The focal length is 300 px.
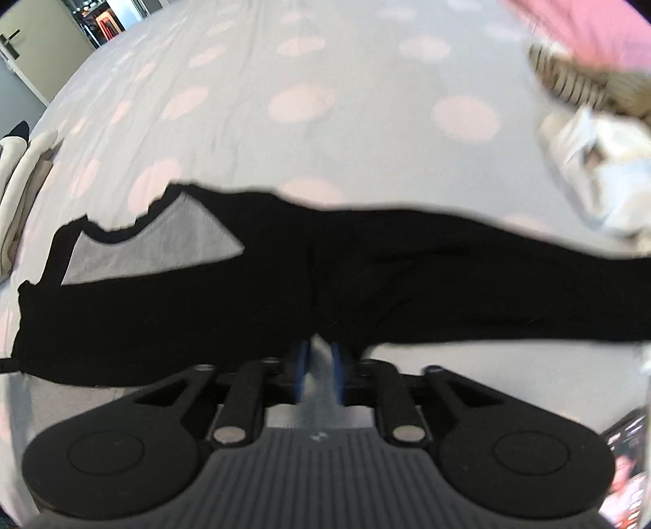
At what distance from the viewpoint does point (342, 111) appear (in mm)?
265

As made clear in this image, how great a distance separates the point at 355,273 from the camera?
19.2 centimetres

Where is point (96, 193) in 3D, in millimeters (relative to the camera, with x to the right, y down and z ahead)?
(-292, -100, 305)

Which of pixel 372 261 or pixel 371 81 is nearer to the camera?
pixel 372 261

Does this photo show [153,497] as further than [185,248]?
No

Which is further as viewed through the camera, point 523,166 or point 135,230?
point 135,230

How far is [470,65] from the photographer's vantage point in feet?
0.876

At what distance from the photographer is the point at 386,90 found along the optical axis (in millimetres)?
267

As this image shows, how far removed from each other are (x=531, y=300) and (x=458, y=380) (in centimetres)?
13.2

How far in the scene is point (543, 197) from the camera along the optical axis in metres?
0.193

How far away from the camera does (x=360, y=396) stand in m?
0.086

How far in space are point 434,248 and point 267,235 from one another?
0.375 feet

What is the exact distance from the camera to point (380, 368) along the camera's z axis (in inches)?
3.53

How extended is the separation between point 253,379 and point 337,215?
0.487ft

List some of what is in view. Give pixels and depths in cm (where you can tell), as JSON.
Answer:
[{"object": "shirt", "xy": [203, 309], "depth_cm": 19.9}, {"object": "phone", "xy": [626, 468]}]

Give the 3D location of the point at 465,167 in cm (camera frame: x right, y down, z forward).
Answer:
(11.8, -8.4, 21.7)

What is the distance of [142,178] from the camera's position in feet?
0.952

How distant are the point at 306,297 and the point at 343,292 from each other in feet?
0.077
